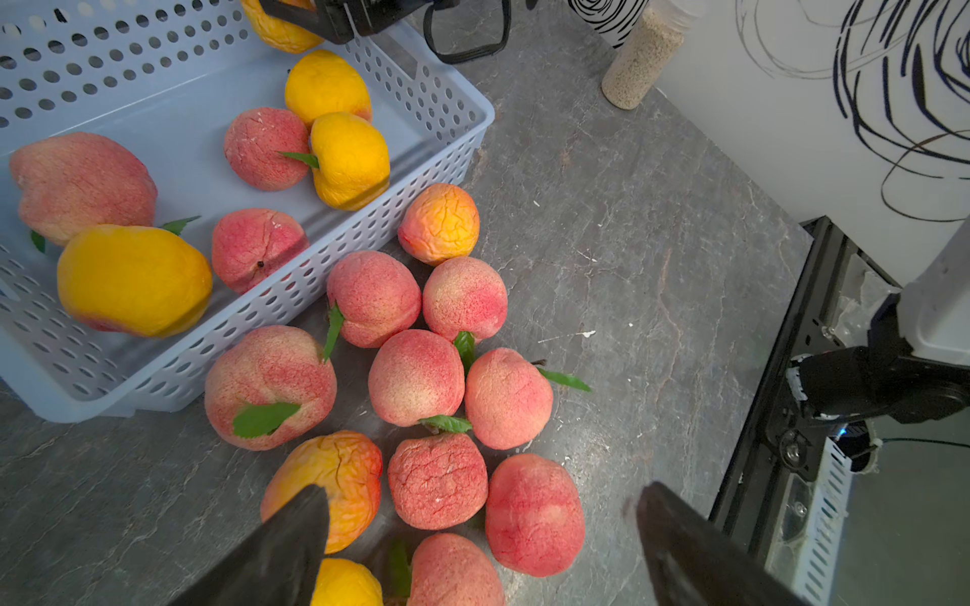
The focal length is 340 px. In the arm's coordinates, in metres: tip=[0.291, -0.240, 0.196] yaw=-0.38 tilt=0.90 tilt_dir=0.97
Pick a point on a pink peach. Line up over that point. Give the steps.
Pink peach: at (271, 371)
Where the gripper would land: (422, 477)
Error right in the image ≈ -0.095 m
Error up in the image ≈ 0.055 m
Image right, in the arm's axes = (cos(yaw), sin(yaw)) = (cos(-0.38), sin(-0.38)) = (0.929, -0.371)
Image up, in the arm's axes = (-sin(yaw), cos(yaw)) = (0.371, 0.929)
Move = error right × image right + error up × image up = -0.095 × (0.929, -0.371) + 0.055 × (0.371, 0.929) = (-0.068, 0.086) m
Target = tip + move = (0.291, -0.240) + (-0.068, 0.086) = (0.223, -0.154) m
Length of the move = √((-0.068)² + 0.086²) = 0.110 m
Lined up before the move (within 0.02 m)? 0.110 ≥ 0.02, so no
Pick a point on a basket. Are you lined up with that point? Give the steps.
Basket: at (143, 72)
Where the gripper would land: (422, 477)
Error right in the image ≈ -0.256 m
Error up in the image ≈ 0.296 m
Image right, in the arm's axes = (cos(yaw), sin(yaw)) = (cos(-0.38), sin(-0.38)) = (0.929, -0.371)
Image up, in the arm's axes = (-sin(yaw), cos(yaw)) = (0.371, 0.929)
Move = error right × image right + error up × image up = -0.256 × (0.929, -0.371) + 0.296 × (0.371, 0.929) = (-0.128, 0.370) m
Target = tip + move = (0.291, -0.240) + (-0.128, 0.370) = (0.163, 0.130) m
Length of the move = √((-0.128)² + 0.370²) = 0.392 m
Lined up (within 0.02 m)? 0.392 ≥ 0.02, so no
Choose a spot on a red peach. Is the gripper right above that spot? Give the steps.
Red peach: at (257, 236)
Where the gripper would land: (422, 477)
Error right in the image ≈ -0.124 m
Error up in the image ≈ 0.144 m
Image right, in the arm's axes = (cos(yaw), sin(yaw)) = (cos(-0.38), sin(-0.38)) = (0.929, -0.371)
Image up, in the arm's axes = (-sin(yaw), cos(yaw)) = (0.371, 0.929)
Move = error right × image right + error up × image up = -0.124 × (0.929, -0.371) + 0.144 × (0.371, 0.929) = (-0.062, 0.180) m
Target = tip + move = (0.291, -0.240) + (-0.062, 0.180) = (0.229, -0.060) m
Length of the move = √((-0.062)² + 0.180²) = 0.190 m
Lined up (within 0.02 m)? 0.190 ≥ 0.02, so no
